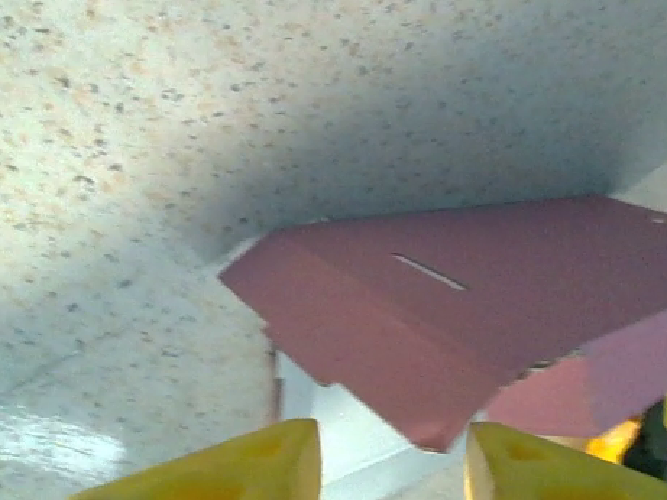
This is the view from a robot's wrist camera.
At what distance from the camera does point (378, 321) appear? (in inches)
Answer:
6.6
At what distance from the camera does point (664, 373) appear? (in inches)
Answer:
7.2
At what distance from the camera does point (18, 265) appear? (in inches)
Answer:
7.5
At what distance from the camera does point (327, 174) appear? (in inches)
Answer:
9.6
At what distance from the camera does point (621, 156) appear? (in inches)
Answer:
14.8
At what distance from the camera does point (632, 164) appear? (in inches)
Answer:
15.3
